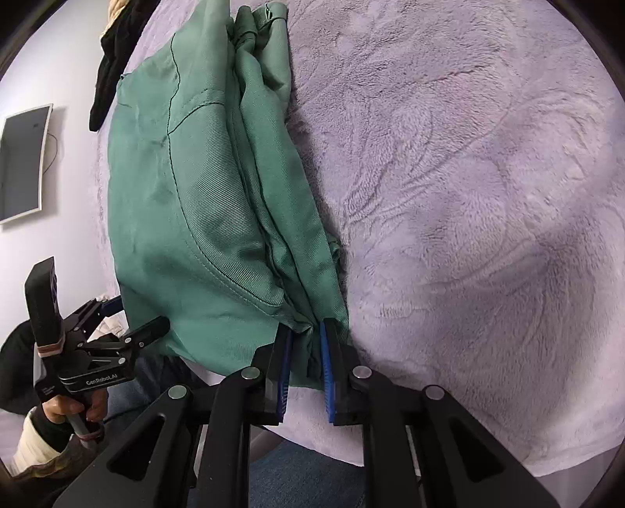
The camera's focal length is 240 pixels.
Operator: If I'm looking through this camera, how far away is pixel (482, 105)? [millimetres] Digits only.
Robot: 52
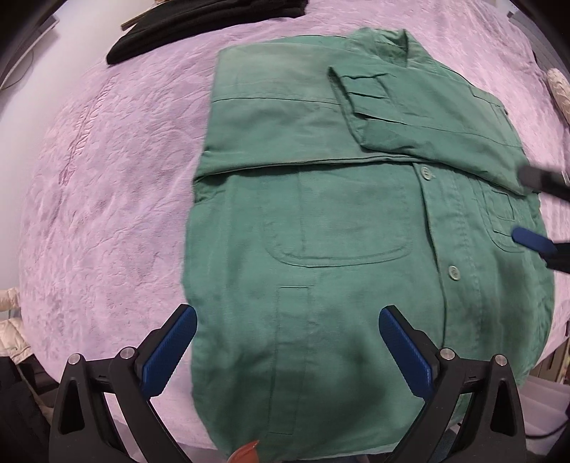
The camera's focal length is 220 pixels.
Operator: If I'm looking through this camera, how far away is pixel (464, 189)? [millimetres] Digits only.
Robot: 192
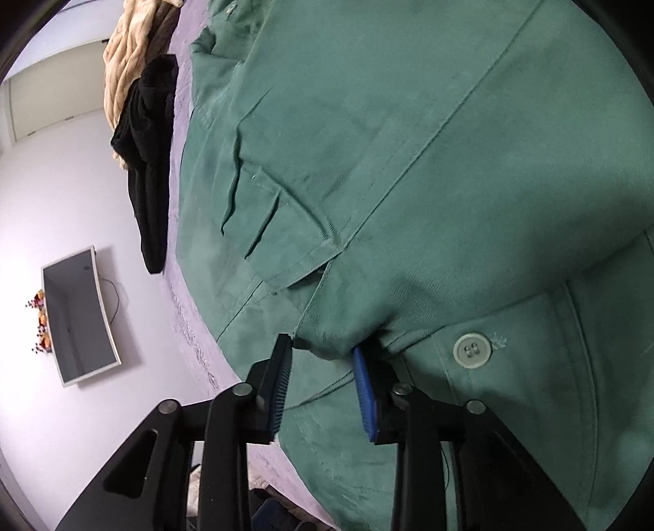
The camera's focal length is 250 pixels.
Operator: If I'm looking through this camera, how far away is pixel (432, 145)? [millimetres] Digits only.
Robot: 64
